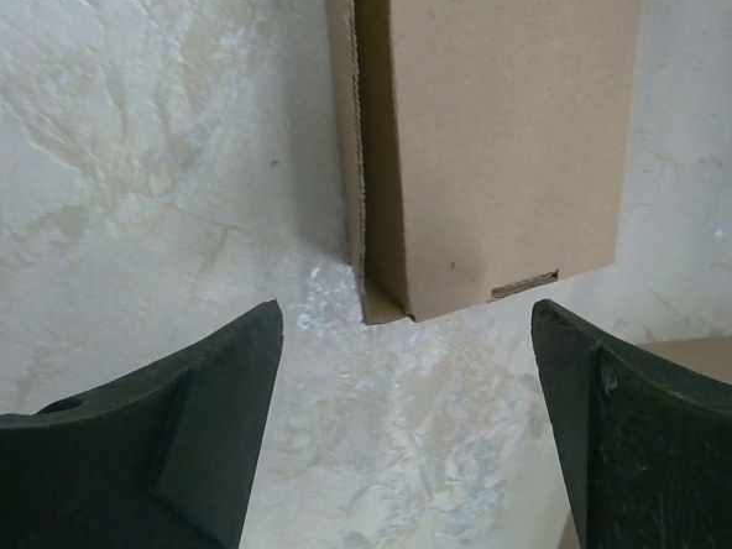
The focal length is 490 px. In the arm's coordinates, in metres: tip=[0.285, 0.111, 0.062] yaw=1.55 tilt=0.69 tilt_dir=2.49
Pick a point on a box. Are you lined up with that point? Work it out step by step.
Box: at (485, 69)
Going straight down, the gripper lands at: (380, 291)
Offset right in the image ≈ 0.032 m
Offset up in the image ≈ 0.069 m
Image right, in the arm's axes = (cos(yaw), sin(yaw)) = (cos(1.55), sin(1.55)) = (0.021, 1.000)
Image up, in the arm's axes = (-sin(yaw), cos(yaw)) = (-1.000, 0.021)
Move = offset right · image right + offset up · image up = 0.032 · (0.021, 1.000) + 0.069 · (-1.000, 0.021) = (-0.068, 0.033) m
New position = tip + move = (0.285, 0.111) + (-0.068, 0.033) = (0.217, 0.144) m
Distance to move = √((-0.068)² + 0.033²) = 0.076 m
Lined up (within 0.02 m)? 0.076 ≥ 0.02, so no
